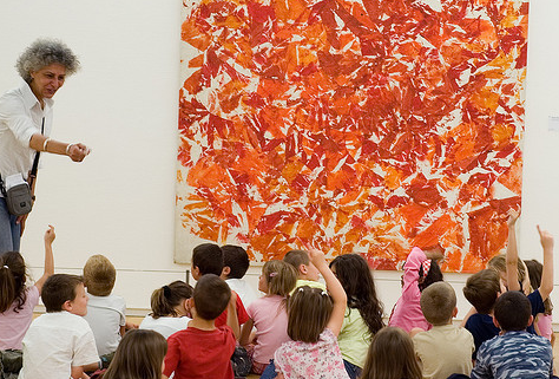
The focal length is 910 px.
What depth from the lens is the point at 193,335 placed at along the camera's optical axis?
14.8 ft

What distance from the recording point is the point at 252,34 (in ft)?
27.7

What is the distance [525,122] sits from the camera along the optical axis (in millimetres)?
8301

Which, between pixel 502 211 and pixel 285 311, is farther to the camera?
pixel 502 211

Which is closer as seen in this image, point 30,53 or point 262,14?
point 30,53

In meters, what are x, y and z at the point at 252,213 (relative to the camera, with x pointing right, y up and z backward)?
(-0.25, -0.22, -8.49)

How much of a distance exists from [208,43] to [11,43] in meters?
1.87

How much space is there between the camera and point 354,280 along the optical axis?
18.2 ft

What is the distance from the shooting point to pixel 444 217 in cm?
835

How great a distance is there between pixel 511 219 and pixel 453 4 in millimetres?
3320

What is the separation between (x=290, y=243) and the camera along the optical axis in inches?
333

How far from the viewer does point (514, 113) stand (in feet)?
27.1

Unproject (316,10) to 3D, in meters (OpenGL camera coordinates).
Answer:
(0.34, 1.64, -8.36)

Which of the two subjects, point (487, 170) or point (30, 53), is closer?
point (30, 53)

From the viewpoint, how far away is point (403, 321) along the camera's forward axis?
5919 mm

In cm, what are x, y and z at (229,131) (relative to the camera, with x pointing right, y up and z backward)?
(-46, 54, -848)

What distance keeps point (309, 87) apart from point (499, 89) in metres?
1.74

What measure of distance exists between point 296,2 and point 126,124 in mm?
1942

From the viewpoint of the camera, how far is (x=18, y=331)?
5.39 metres

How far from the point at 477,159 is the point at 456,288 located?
1205 mm

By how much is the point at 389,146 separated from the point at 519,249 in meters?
1.53
